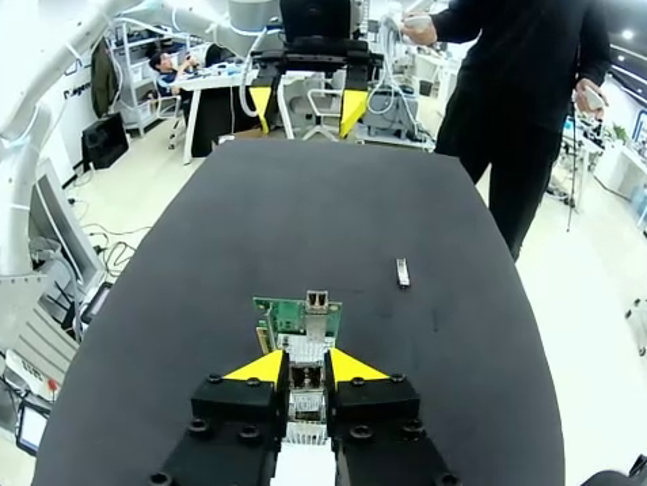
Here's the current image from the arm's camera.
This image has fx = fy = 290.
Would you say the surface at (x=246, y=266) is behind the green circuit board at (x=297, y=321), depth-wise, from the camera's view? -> Yes.
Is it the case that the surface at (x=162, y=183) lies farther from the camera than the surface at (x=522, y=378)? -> Yes.
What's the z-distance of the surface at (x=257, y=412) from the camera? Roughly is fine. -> 7 centimetres.
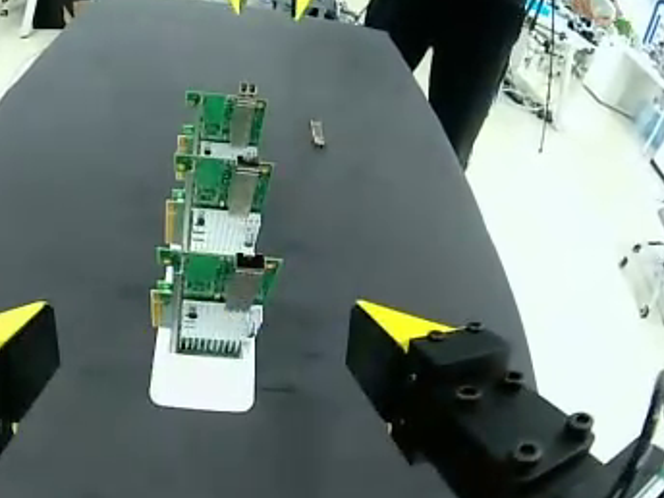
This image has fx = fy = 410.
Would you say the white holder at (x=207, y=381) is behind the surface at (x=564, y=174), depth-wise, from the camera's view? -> No.
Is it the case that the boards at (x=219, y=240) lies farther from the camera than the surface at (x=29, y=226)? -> No.
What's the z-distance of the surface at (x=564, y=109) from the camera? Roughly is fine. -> 276 centimetres.
